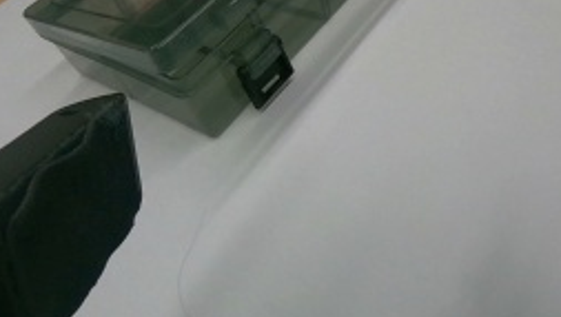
Can you see whether pixel (362, 300) or pixel (220, 54) is farther from the camera?
Pixel (220, 54)
From the camera's viewpoint, is pixel (149, 114) closer in than pixel (480, 225)? True or false?
False
For this image, determine the depth of pixel (140, 56). No need to be exact.
Roughly 21 cm
